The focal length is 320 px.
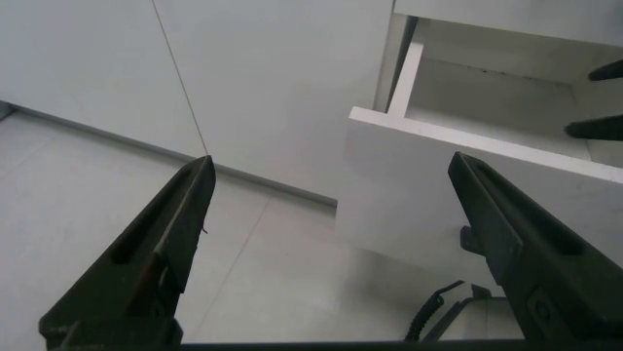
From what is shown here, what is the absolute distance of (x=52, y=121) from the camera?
3.247 feet

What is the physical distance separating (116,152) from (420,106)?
831 mm

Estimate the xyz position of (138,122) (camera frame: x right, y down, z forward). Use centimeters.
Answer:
(-39.5, -13.1, 73.8)

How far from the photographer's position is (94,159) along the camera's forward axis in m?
0.898

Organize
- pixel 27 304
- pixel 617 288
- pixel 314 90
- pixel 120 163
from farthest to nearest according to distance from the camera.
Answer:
pixel 120 163
pixel 27 304
pixel 314 90
pixel 617 288

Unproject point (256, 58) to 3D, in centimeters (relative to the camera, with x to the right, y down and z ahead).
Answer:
(-8.3, -18.8, 50.1)

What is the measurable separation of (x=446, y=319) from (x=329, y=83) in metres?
0.481

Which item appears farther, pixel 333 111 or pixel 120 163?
pixel 120 163

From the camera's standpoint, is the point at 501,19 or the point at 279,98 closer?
the point at 501,19

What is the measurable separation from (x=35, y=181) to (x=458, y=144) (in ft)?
3.439

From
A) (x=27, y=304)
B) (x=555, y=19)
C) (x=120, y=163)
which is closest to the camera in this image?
(x=555, y=19)

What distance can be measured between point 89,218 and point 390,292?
0.740 m

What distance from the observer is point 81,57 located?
0.647 metres

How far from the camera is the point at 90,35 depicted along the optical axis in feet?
1.949

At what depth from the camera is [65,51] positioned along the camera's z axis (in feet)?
2.134

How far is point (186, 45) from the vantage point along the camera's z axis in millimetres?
531

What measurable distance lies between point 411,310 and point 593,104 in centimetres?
48.5

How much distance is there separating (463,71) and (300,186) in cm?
40.2

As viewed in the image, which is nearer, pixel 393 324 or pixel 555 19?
pixel 555 19

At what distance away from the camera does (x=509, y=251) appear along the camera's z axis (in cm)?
9.2

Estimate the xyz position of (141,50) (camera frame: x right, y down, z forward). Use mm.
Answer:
(-302, -232, 574)

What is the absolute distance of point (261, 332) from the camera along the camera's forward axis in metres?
0.630

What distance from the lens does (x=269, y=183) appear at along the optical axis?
2.736 ft
